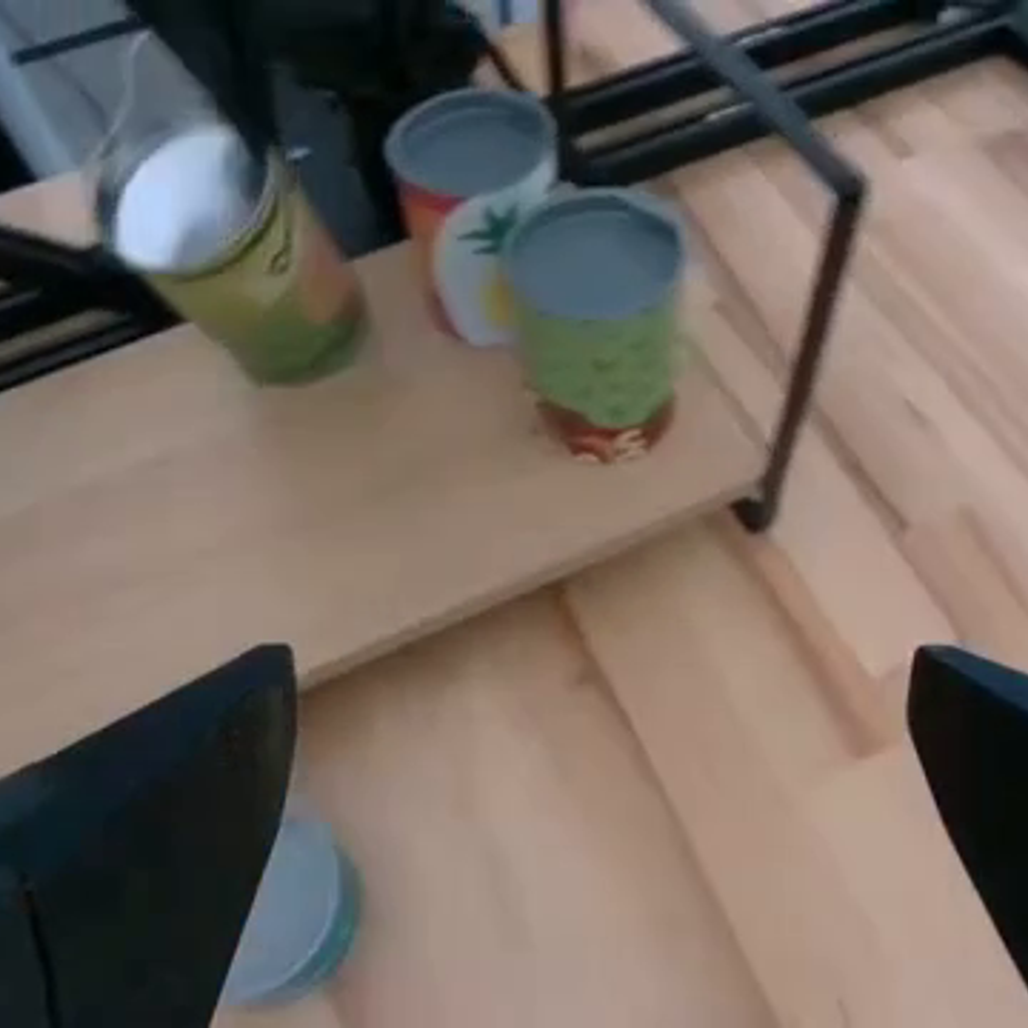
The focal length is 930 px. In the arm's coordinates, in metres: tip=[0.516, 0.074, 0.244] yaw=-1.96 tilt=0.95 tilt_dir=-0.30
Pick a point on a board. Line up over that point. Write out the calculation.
Board: at (195, 486)
Going straight down, the gripper lands at: (649, 977)
Error right in the image ~ -0.174 m
Error up in the image ~ 0.177 m
Image right, in the arm's axes = (cos(yaw), sin(yaw)) = (cos(-1.96), sin(-1.96)) = (-0.379, -0.925)
Image up, in the arm's axes = (-sin(yaw), cos(yaw)) = (0.925, -0.379)
Move = error right * image right + error up * image up = -0.174 * (-0.379, -0.925) + 0.177 * (0.925, -0.379) = (0.230, 0.094) m
Goal = tip + move = (0.516, 0.074) + (0.230, 0.094) = (0.746, 0.168) m
Length of the move = sqrt(0.230**2 + 0.094**2) = 0.248 m
Lined up before the move (within 0.02 m)? 0.248 >= 0.02, so no
